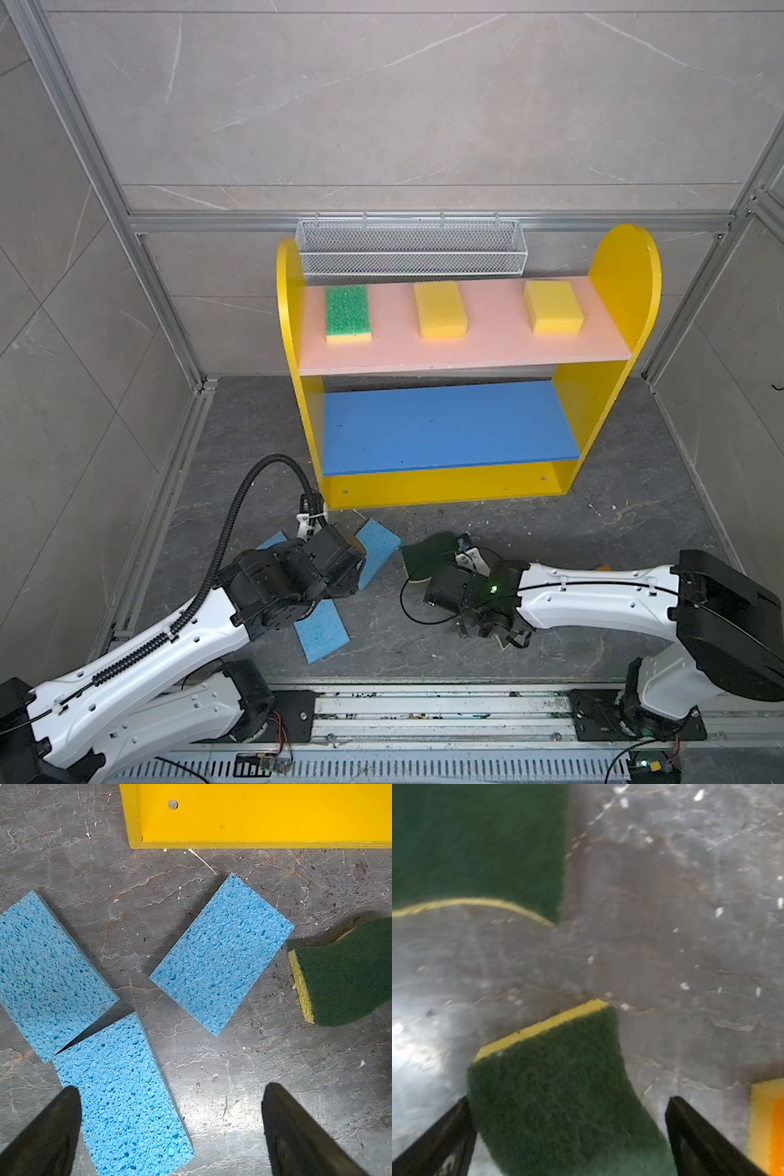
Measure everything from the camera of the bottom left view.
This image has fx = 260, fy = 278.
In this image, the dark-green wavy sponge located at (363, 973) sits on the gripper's right.
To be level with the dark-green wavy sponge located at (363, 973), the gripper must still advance 136 millimetres.
